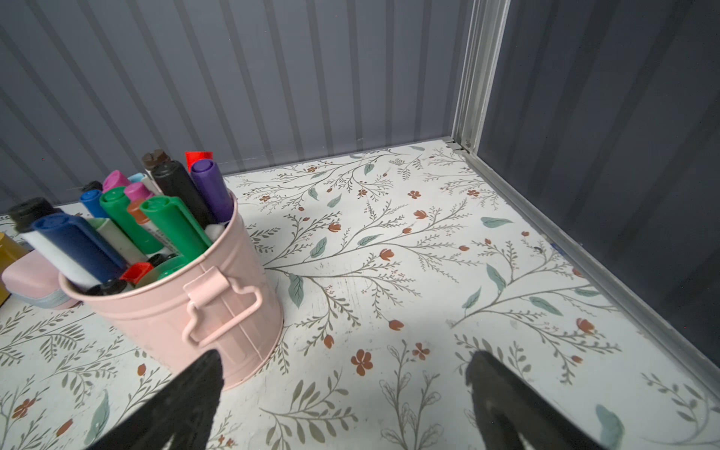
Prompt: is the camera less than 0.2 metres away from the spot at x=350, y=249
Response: No

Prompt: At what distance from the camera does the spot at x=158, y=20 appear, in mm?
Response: 336 millimetres

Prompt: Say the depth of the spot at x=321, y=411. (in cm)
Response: 17.5 centimetres

